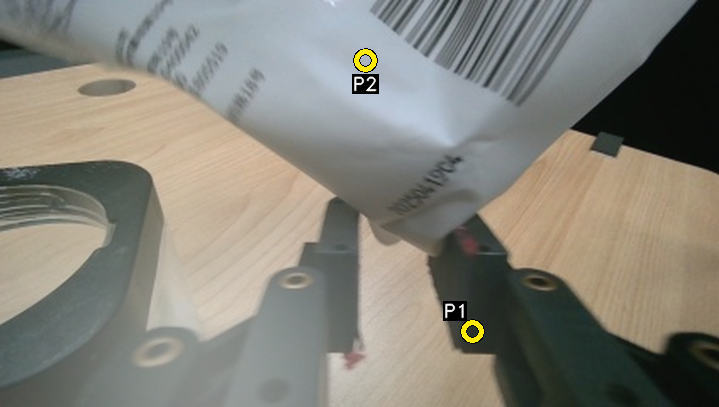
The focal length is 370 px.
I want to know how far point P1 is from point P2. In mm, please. roughly 59 mm
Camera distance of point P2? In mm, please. roughly 66 mm
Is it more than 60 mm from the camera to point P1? yes
